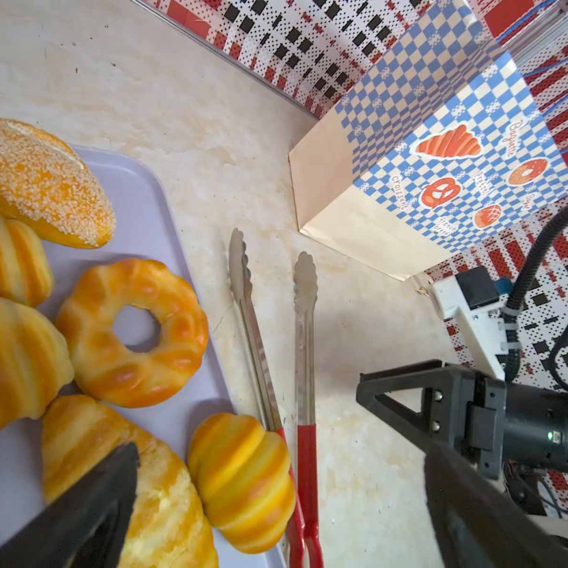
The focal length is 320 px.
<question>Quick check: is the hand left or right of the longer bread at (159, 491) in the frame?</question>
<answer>right</answer>
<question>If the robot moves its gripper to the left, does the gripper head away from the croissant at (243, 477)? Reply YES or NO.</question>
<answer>NO</answer>
